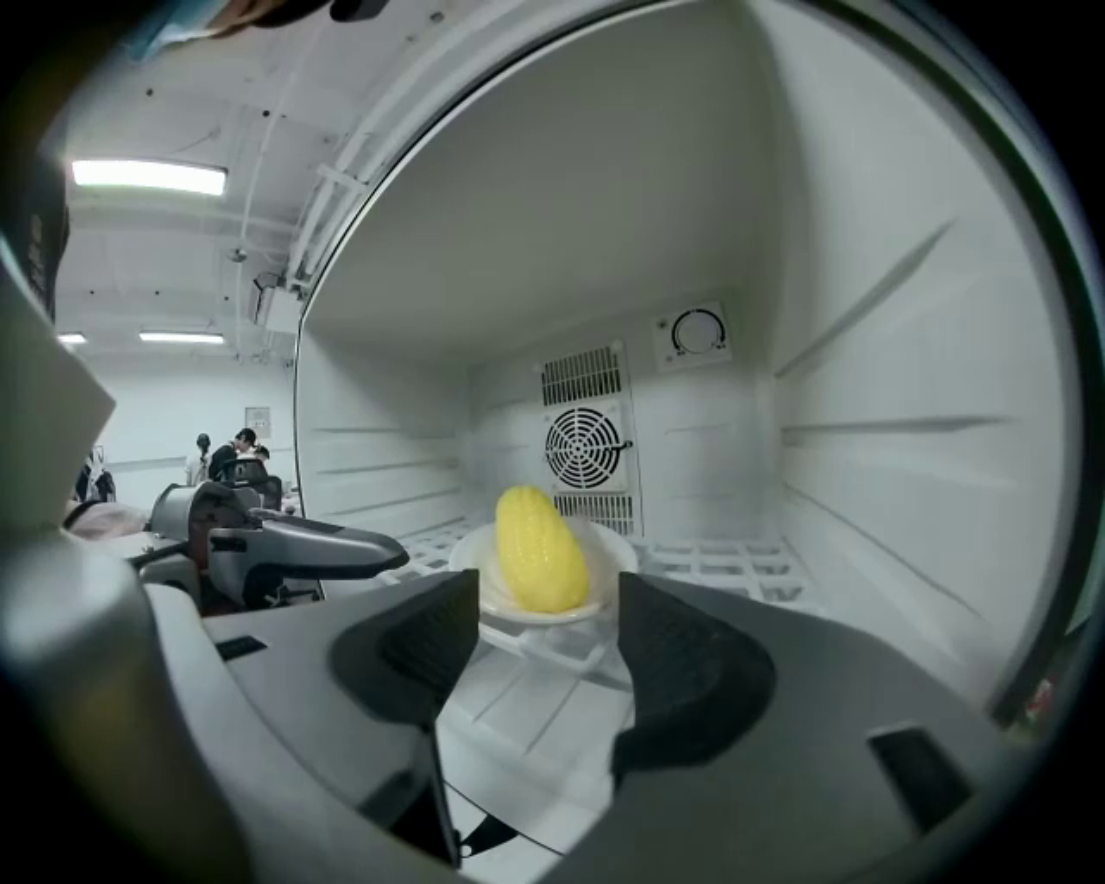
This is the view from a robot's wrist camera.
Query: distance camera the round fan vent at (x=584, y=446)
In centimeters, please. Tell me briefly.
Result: The distance from the camera to the round fan vent at (x=584, y=446) is 25.7 cm.
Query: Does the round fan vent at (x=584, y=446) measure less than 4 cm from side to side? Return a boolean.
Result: False
